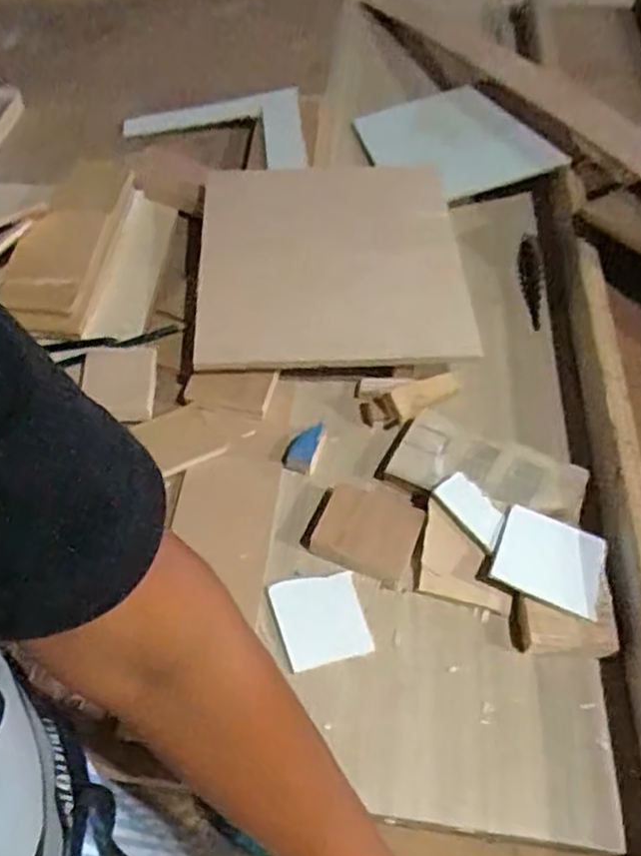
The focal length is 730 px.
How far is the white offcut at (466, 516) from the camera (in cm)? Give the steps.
Opposite edges: (437, 485), (496, 545)
Real size: about 6.0 cm
Size in the image = sqrt((496 - 437)^2 + (545 - 485)^2) = 84 px
Depth = focal length * real size / size in the image = 730 * 6.0 / 84 = 52.1 cm
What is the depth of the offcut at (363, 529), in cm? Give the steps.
Opposite edges: (317, 507), (417, 548)
Real size: about 7.7 cm
Size in the image = sqrt((417 - 317)^2 + (548 - 507)^2) = 108 px
Depth = focal length * real size / size in the image = 730 * 7.7 / 108 = 52.0 cm
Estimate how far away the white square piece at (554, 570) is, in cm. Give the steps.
Opposite edges: (497, 540), (602, 582)
Real size: about 7.6 cm
Size in the image = sqrt((602 - 497)^2 + (582 - 540)^2) = 113 px
Depth = focal length * real size / size in the image = 730 * 7.6 / 113 = 49.1 cm
